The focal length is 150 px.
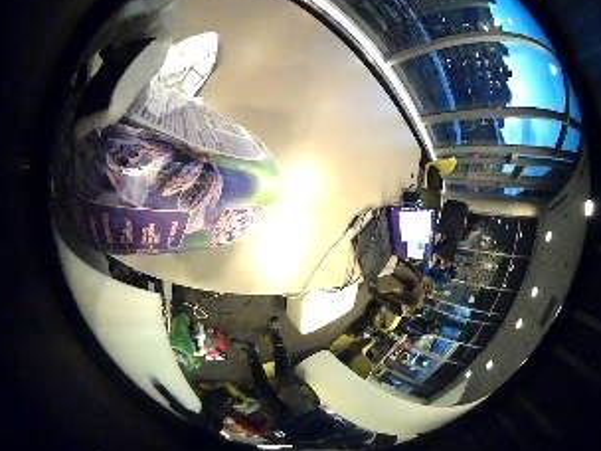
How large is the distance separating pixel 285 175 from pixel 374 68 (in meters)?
1.853

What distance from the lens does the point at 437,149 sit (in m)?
2.086

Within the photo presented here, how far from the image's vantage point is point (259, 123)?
0.283m

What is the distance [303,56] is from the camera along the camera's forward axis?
0.251 m

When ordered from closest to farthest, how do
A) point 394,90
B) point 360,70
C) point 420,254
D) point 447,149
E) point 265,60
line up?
1. point 265,60
2. point 360,70
3. point 420,254
4. point 394,90
5. point 447,149

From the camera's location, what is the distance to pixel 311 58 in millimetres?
263

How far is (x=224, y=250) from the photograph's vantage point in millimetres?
334

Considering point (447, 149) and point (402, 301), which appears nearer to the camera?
point (402, 301)

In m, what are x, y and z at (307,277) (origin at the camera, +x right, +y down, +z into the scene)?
(0.020, 0.170, 0.486)

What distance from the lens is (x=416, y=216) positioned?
53.8 centimetres

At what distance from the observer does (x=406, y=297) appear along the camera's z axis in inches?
47.30

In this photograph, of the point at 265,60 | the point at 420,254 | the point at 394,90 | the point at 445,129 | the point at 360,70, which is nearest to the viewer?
the point at 265,60

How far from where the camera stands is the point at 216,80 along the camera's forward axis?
19.8 centimetres

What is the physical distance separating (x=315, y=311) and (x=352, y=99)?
131.6 cm

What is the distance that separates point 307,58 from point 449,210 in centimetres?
163.3

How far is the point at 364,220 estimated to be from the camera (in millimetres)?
574

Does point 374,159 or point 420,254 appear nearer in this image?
point 374,159

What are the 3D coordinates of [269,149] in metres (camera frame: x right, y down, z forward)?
(-0.076, -0.173, 0.316)

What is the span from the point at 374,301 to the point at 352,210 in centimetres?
255.3

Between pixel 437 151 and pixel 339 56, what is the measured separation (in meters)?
3.508

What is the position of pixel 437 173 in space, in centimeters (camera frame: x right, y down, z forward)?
(197.8, -62.6, 150.1)

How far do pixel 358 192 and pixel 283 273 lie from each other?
0.378 m

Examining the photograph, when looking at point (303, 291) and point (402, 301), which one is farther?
point (402, 301)
